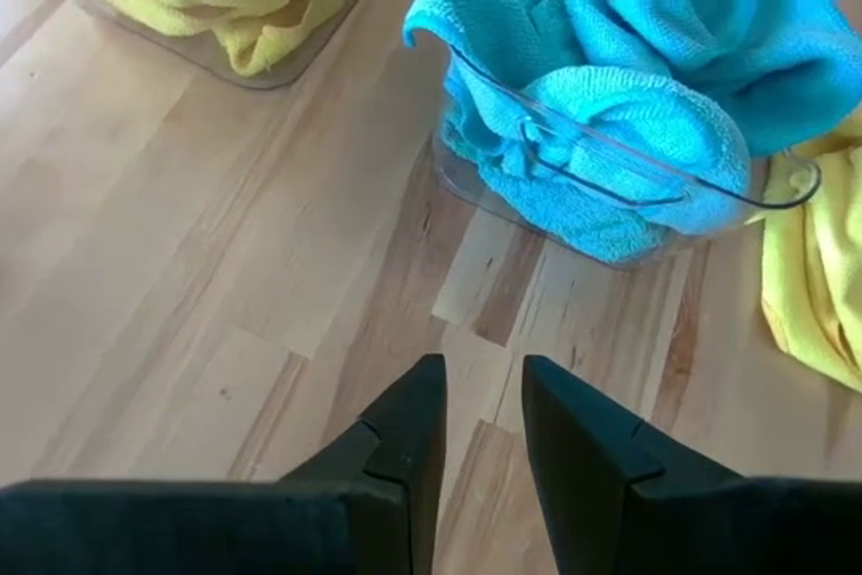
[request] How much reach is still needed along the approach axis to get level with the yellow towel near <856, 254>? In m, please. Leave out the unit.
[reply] 0.188
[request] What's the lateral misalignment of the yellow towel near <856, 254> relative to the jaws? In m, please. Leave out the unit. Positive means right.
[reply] 0.226
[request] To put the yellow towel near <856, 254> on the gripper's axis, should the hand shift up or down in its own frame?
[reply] down
